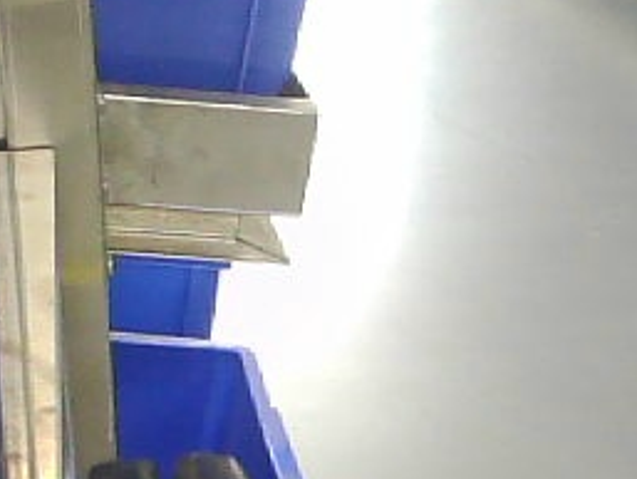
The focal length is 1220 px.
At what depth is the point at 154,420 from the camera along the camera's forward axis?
1.302 m

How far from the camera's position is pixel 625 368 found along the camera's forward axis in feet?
7.212

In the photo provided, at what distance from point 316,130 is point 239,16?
84 mm

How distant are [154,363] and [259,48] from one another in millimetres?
598

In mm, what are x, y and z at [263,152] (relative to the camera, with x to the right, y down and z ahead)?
(-32, -51, 724)

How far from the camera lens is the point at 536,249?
2.607 m

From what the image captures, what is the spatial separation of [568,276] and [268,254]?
5.869 ft

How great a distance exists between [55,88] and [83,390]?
0.594ft

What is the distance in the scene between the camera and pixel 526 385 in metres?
2.138

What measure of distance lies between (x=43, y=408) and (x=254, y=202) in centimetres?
33.1

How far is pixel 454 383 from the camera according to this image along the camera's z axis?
2.138 metres

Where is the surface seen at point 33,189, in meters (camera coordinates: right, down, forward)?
(-0.140, -0.024, 0.589)

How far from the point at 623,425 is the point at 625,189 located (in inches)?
38.26

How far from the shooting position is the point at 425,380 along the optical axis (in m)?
2.136

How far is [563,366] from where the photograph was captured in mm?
2199

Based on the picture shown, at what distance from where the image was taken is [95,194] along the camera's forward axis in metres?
0.653

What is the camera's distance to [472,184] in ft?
9.513

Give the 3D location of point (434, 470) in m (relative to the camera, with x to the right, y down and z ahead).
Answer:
(0.176, 0.354, 1.912)
